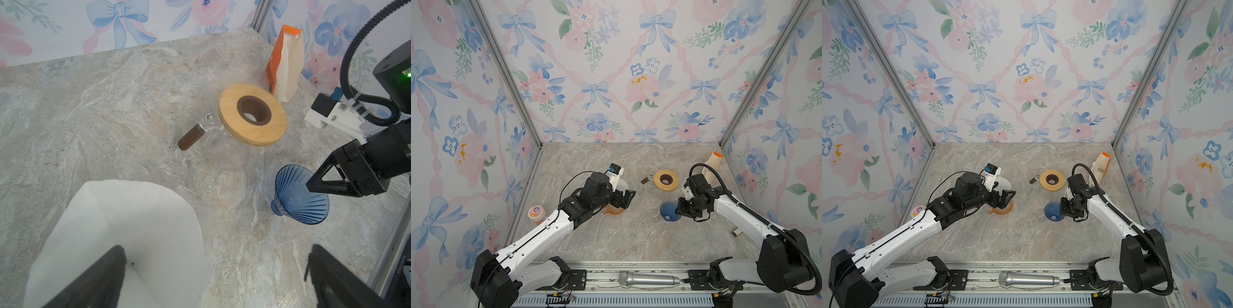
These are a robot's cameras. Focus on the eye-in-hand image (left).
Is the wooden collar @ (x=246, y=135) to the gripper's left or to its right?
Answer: right
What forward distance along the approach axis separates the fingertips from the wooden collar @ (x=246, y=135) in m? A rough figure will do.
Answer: 0.20 meters
